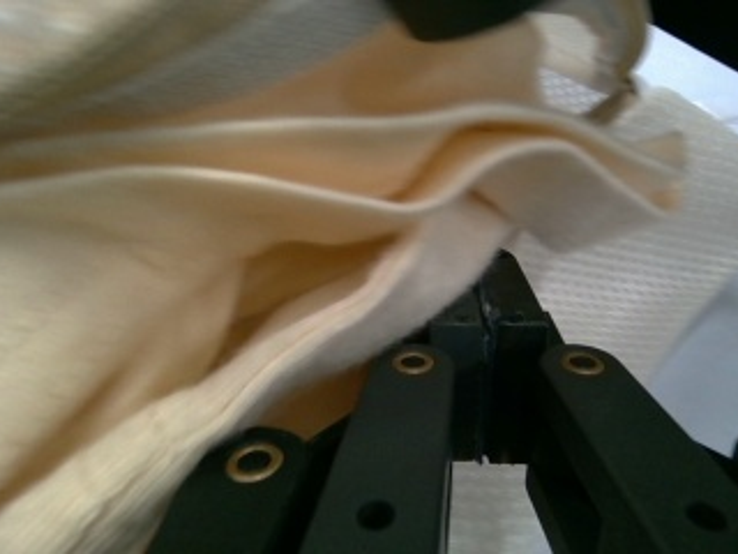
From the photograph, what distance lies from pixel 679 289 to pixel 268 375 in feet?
0.423

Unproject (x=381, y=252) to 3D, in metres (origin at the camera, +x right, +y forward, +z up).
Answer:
(0.002, 0.082, 0.004)

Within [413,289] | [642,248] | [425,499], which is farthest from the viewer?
[642,248]

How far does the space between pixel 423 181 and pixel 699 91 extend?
209mm

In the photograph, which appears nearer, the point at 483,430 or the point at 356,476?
the point at 356,476

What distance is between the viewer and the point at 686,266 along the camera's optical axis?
0.466 ft

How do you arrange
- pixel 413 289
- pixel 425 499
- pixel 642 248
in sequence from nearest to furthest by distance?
pixel 425 499 < pixel 413 289 < pixel 642 248

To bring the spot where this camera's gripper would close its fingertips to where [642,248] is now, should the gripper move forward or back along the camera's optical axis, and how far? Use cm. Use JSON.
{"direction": "forward", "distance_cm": 3.0}

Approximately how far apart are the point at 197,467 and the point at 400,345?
0.113 feet

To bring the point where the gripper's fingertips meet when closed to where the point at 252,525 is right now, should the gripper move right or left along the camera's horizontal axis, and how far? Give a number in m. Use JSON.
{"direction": "left", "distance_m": 0.032}

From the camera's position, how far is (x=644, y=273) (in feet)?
0.467

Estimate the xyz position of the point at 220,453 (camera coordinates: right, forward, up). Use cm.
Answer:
(-1.8, 6.2, -2.1)

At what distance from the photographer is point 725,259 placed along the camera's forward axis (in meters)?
0.142

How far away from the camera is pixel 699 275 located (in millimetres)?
142

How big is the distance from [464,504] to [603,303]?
2.72 inches

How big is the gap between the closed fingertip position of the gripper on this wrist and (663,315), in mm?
76

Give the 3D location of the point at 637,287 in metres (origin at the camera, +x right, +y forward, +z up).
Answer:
(0.079, 0.141, -0.003)

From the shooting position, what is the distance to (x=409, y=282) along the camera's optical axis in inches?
3.20

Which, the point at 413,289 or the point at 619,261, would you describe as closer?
the point at 413,289

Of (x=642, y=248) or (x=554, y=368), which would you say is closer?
(x=554, y=368)

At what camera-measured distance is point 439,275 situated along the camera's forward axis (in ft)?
0.283

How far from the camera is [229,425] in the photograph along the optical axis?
0.067 meters

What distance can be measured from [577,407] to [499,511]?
0.194 feet

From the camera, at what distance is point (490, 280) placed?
0.094 meters

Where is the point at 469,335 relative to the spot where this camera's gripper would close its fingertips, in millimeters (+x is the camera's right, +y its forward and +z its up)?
(-4, -30, -8)

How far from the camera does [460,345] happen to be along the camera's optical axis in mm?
81
